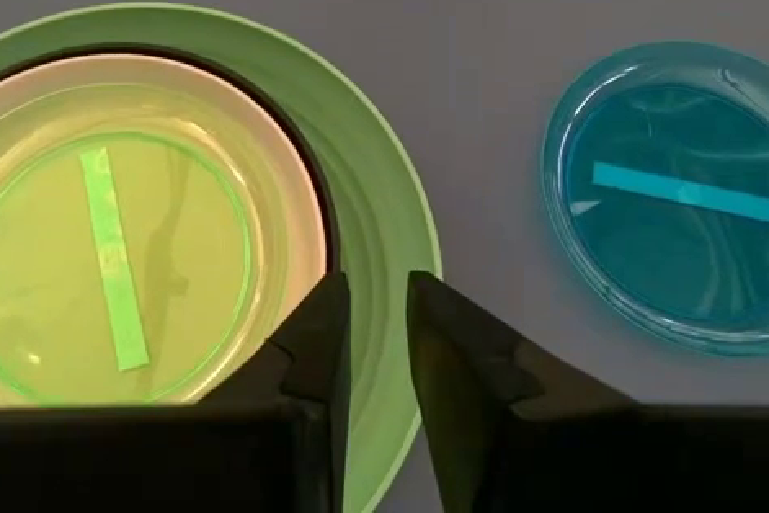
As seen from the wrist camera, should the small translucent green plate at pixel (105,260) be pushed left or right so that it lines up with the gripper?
Right.
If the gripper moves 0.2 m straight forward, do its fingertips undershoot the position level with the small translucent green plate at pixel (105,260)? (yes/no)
No.
